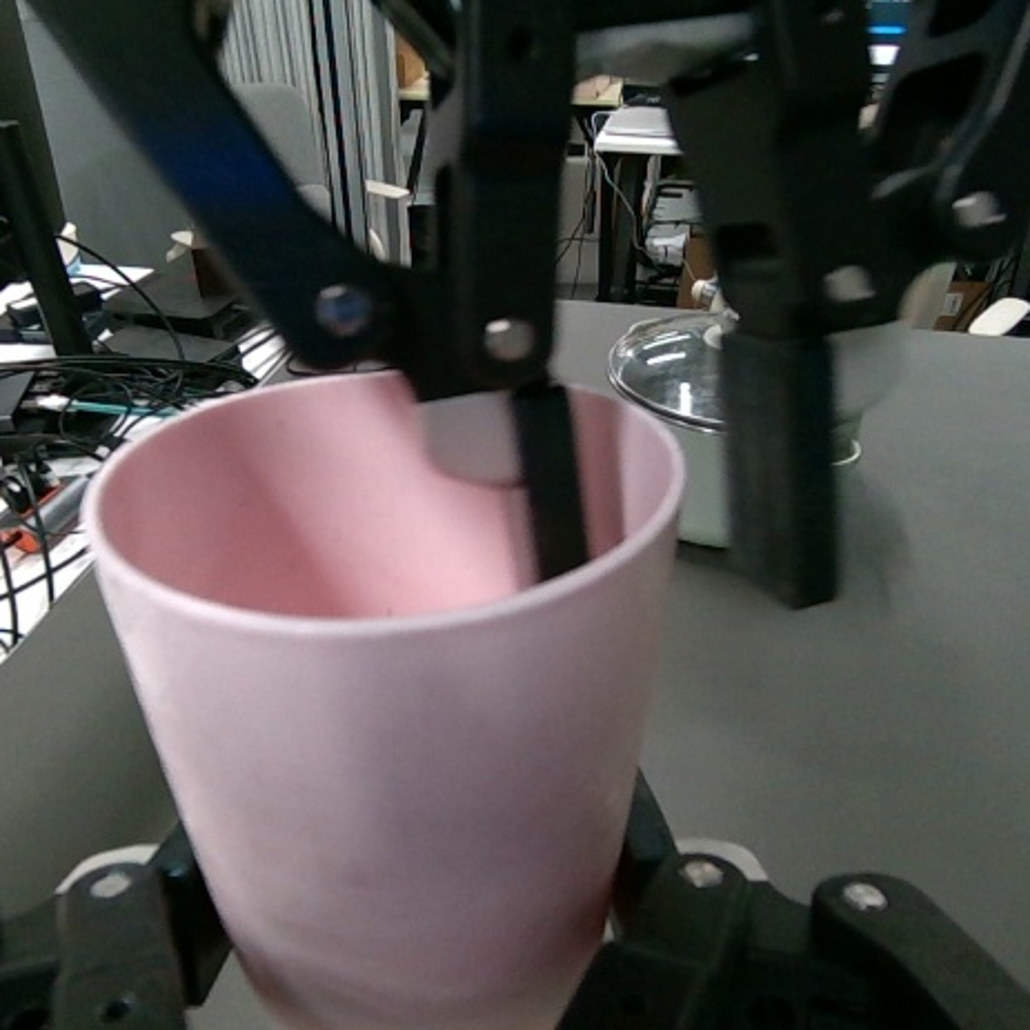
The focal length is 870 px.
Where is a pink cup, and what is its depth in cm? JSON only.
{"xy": [399, 728], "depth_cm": 7.6}
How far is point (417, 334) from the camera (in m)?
0.10
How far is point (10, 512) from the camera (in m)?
0.84
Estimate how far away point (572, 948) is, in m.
0.11
